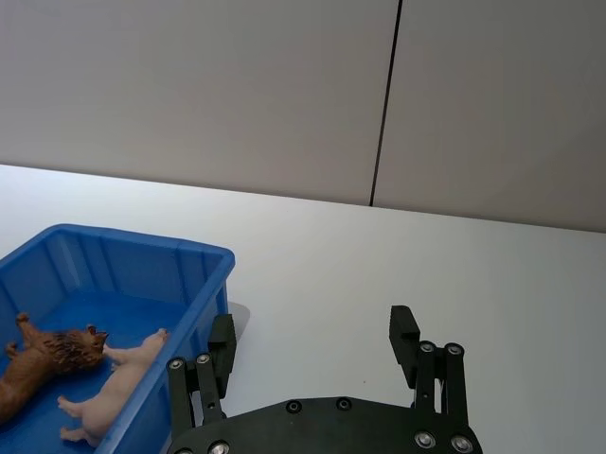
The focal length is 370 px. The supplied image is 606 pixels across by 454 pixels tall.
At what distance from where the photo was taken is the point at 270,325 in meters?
0.346

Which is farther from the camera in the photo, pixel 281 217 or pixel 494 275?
pixel 281 217

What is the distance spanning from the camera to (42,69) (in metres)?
0.522

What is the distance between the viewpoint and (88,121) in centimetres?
55.4

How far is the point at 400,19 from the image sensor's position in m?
0.417

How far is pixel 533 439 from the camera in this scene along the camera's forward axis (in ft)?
0.866

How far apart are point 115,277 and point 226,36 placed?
31.6 centimetres

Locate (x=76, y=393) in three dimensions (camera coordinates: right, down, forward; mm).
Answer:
(-169, 125, 277)

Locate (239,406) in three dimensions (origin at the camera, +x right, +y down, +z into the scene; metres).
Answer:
(-0.047, 0.134, 0.278)

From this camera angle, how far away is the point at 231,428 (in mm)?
106

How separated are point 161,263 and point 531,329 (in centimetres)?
35.0

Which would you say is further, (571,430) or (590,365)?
(590,365)

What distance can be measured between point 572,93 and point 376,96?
8.68 inches

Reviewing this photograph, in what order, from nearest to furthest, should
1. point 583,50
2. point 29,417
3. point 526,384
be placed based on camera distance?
point 29,417
point 526,384
point 583,50

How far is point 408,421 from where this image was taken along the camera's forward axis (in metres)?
0.104

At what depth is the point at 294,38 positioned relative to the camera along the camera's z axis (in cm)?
44.8

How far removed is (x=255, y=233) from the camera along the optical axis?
1.548ft

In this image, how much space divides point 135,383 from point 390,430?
20.4cm

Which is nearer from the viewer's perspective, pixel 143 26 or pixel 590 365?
pixel 590 365

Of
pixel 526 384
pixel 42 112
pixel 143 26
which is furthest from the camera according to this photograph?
pixel 42 112

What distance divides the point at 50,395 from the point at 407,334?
27.0 centimetres

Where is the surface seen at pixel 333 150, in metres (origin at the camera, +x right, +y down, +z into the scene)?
(0.044, -0.105, 0.512)

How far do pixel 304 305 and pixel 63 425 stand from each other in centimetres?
21.1
